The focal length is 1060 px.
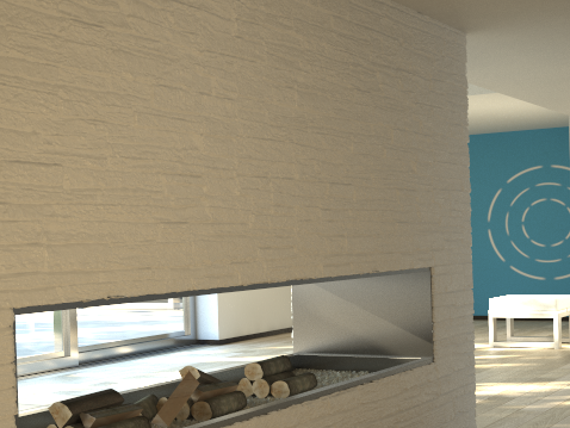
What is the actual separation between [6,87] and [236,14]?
105cm

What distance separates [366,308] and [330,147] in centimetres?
119

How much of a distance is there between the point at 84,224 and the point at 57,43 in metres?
0.44

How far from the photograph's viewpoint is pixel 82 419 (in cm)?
304

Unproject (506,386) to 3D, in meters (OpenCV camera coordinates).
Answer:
(1.46, 1.15, 7.09)

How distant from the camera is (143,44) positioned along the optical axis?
9.22 feet

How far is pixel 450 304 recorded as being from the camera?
474 centimetres

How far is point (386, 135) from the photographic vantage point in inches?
166

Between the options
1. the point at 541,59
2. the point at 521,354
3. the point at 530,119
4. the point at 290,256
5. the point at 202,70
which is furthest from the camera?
the point at 530,119

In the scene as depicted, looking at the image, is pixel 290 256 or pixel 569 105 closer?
pixel 290 256

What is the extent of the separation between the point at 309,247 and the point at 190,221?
2.36 feet

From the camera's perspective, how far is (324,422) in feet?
11.9

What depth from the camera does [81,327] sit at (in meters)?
9.04

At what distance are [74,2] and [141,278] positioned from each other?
72 cm

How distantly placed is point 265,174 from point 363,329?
5.19 feet

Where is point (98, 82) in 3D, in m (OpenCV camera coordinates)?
(-0.47, -0.33, 2.64)

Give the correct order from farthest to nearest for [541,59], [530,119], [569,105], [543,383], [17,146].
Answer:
1. [530,119]
2. [569,105]
3. [543,383]
4. [541,59]
5. [17,146]

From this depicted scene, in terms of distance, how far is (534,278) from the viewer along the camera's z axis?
12394 mm

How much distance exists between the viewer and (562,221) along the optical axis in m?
12.3

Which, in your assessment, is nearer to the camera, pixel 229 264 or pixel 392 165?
pixel 229 264

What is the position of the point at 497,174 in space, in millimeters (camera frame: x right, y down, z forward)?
(2476, -453, 12618)

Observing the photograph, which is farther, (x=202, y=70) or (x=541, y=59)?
(x=541, y=59)

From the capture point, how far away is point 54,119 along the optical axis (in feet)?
8.16
